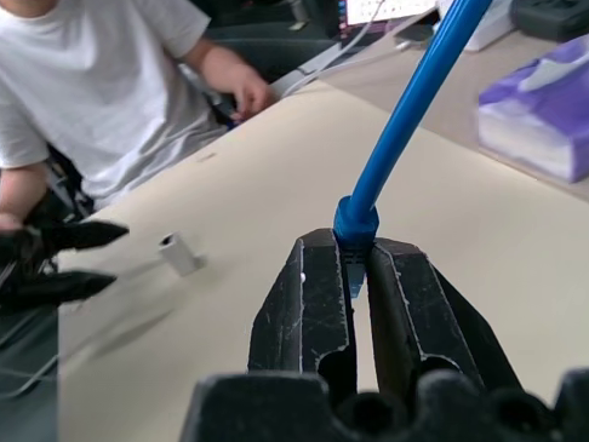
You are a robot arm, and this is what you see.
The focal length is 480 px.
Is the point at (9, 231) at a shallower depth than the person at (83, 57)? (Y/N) Y
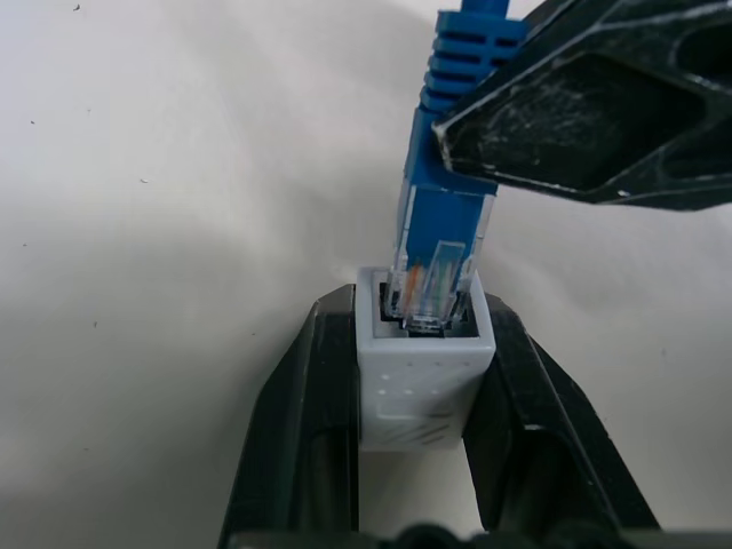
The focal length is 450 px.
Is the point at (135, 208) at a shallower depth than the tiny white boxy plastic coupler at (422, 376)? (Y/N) N
